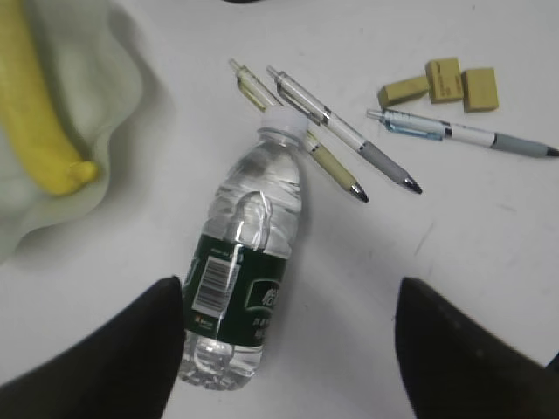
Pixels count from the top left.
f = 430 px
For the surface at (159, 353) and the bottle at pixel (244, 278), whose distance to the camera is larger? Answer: The bottle at pixel (244, 278)
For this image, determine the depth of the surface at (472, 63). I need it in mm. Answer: About 334 mm
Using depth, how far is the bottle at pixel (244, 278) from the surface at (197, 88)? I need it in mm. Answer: About 156 mm
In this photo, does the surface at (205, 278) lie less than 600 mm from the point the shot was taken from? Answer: Yes
